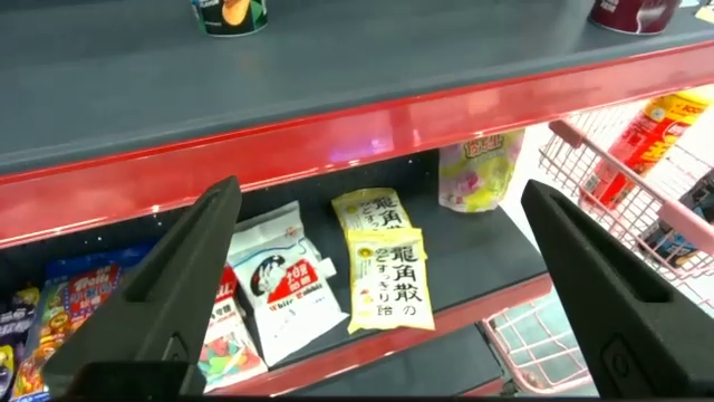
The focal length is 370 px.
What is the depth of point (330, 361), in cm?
55.4
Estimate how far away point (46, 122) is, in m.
0.242
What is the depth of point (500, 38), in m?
0.318
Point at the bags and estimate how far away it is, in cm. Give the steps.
Position in the image: (384, 278)
Opposite edges: (350, 281), (426, 279)
Apparent span = sqrt((426 - 350)**2 + (281 - 279)**2) = 76 px
Actual span ~ 12.5 cm
Distance = focal length * actual span / apparent span = 370 * 12.5 / 76 = 60.9 cm
